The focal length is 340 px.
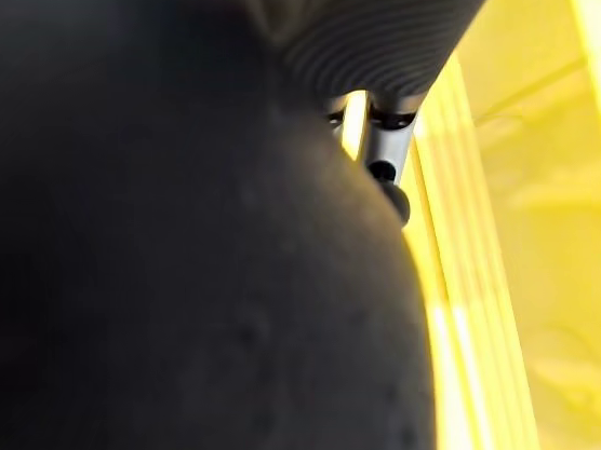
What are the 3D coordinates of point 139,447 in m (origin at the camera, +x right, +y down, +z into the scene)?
(-0.019, 0.027, 0.039)

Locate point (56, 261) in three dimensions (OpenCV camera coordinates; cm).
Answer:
(-3.0, 0.5, 4.2)

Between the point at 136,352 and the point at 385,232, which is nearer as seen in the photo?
the point at 136,352

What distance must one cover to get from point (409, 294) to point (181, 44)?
0.199 feet

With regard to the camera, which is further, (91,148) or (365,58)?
(365,58)

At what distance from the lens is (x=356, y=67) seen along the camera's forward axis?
7.9cm

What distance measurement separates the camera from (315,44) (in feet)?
0.233

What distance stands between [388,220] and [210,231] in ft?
0.139

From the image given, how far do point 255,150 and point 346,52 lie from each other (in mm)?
32

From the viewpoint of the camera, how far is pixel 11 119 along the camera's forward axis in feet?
0.139

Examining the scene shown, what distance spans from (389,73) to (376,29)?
1.4 cm

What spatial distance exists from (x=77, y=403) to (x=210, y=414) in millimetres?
16

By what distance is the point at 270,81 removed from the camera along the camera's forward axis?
2.66 inches

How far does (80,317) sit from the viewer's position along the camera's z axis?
42mm

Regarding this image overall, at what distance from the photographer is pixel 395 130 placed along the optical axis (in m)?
0.109

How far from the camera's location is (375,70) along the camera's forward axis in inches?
3.18

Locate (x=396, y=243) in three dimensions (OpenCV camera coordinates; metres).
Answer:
(0.021, 0.004, 0.074)

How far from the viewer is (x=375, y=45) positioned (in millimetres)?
74

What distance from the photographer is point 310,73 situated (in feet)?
0.251

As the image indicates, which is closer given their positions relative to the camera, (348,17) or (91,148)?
(91,148)

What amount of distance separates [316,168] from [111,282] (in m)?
0.041
